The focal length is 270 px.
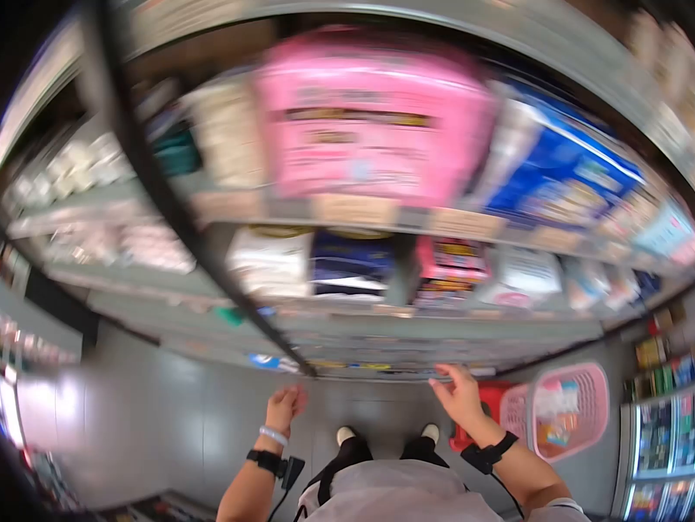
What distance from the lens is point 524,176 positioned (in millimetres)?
137

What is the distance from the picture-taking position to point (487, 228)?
0.622 feet

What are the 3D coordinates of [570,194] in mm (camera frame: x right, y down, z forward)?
(149, -49, 130)

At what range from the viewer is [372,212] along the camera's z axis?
19.5 centimetres

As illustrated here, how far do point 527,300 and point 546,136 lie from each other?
29.3 centimetres

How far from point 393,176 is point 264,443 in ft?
1.499

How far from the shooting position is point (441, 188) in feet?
0.557

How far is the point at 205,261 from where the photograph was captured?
290 mm

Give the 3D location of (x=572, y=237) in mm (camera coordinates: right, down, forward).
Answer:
(208, -25, 184)

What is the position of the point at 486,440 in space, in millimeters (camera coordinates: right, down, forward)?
(218, 293, 318)

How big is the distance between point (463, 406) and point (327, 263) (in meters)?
0.320

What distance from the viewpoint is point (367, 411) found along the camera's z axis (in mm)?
1436

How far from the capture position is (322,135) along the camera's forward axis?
14.0 centimetres

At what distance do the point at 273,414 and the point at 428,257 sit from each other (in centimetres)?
38.8

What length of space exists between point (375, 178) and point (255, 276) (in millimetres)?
210

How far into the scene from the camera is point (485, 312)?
0.349 metres

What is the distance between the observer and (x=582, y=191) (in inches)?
4.90
